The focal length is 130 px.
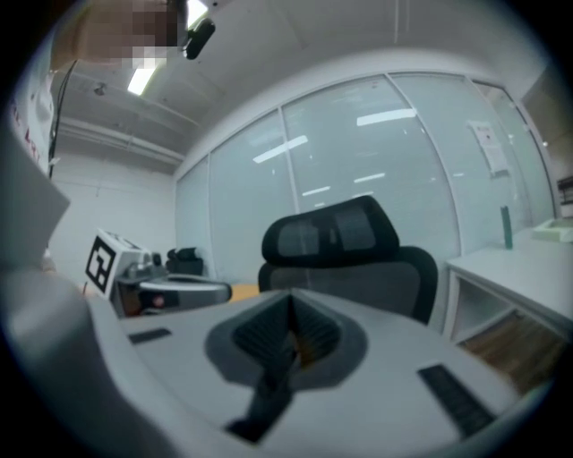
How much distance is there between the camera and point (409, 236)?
2.163 ft

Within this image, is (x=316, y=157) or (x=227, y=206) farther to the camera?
(x=227, y=206)

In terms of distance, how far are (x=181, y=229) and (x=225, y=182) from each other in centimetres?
115.9

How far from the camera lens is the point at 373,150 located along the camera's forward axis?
753 millimetres

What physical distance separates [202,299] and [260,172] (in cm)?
114.3

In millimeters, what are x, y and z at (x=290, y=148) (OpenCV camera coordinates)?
(14, -630, 1010)

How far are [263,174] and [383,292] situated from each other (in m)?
1.113

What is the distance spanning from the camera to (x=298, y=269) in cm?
42.0

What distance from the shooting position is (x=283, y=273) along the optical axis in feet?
1.460

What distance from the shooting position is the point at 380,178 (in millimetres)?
739

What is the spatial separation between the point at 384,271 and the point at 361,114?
1.121 meters

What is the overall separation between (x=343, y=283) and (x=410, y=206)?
2.399 ft

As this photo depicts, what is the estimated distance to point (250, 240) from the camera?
1.127m

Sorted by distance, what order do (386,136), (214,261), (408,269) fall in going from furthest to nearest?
(214,261) > (386,136) > (408,269)

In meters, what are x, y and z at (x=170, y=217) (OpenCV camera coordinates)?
(-1.968, -0.142, 1.826)

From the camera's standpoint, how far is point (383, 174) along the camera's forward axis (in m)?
0.732

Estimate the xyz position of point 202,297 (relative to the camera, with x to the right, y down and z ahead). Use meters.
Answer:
(-0.091, 0.075, 0.119)

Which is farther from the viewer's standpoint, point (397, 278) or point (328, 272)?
point (328, 272)

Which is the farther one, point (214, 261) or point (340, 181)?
point (214, 261)

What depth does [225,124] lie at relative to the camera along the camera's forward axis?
1.408 meters

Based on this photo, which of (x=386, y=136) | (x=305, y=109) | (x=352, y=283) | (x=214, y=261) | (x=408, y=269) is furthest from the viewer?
(x=214, y=261)

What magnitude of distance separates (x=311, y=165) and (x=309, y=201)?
278 mm

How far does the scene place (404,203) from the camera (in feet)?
2.220
